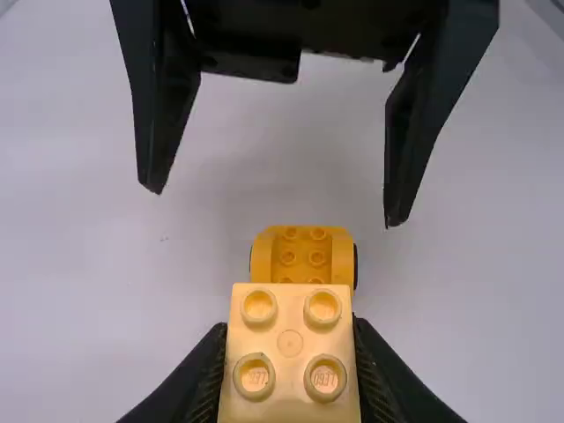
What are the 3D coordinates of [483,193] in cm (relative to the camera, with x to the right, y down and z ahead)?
(13.2, -1.5, 23.4)

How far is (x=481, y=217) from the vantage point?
223 millimetres

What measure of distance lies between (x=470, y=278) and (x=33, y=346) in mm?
260

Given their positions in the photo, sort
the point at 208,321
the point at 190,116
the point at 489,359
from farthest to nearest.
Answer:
the point at 190,116
the point at 208,321
the point at 489,359

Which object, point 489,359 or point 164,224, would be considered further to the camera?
point 164,224

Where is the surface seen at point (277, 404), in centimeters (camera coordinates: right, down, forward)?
(-0.3, 4.2, 7.6)

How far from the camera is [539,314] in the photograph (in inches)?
7.26

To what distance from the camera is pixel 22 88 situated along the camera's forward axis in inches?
14.56

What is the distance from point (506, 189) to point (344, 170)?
0.11 metres

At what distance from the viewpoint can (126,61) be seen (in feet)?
0.39

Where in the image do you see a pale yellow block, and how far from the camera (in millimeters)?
[291,388], 77 millimeters

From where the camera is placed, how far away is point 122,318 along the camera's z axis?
206mm

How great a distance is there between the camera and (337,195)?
244 millimetres

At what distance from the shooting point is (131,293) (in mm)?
216

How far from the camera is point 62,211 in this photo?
262 mm

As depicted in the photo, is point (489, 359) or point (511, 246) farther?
point (511, 246)

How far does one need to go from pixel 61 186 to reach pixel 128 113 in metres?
0.09

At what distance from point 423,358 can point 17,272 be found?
0.26 m
